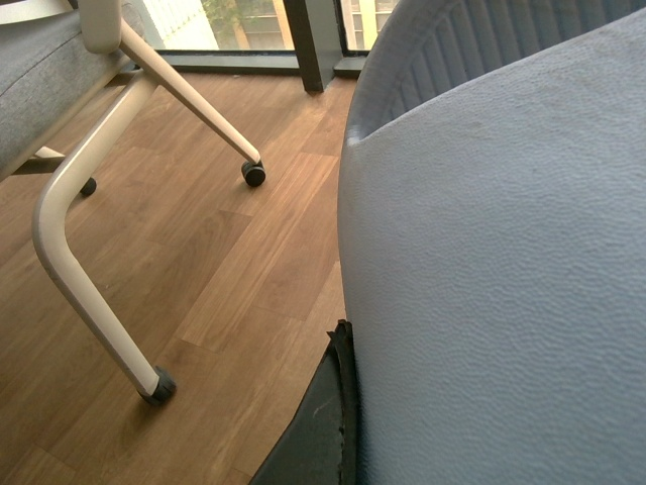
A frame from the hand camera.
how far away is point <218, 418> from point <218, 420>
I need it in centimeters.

That's roughly 0.3 centimeters.

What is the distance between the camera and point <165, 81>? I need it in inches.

I'd say 24.0 inches.

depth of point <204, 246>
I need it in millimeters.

847 millimeters or so.

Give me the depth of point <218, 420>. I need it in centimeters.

Approximately 60.0 centimeters.

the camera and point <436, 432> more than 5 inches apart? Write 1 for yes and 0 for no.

0

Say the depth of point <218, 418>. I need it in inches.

The depth is 23.7 inches.

